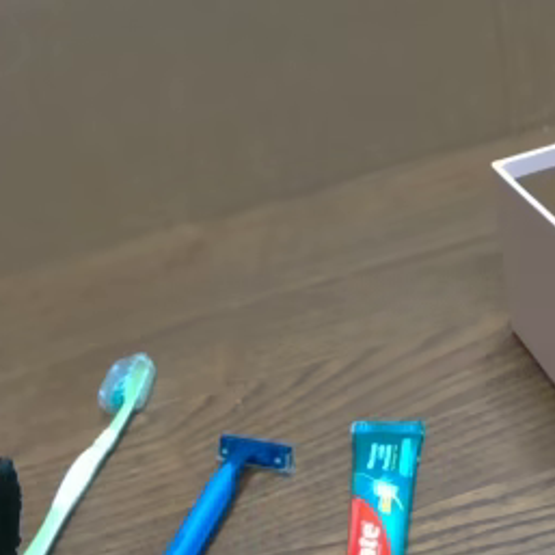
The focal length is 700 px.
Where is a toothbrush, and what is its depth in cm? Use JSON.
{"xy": [124, 391], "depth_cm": 40.9}
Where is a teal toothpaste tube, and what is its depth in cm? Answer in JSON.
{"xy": [387, 441], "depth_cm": 33.2}
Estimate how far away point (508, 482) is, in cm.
30.6
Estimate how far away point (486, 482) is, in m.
0.309
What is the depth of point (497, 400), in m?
0.351
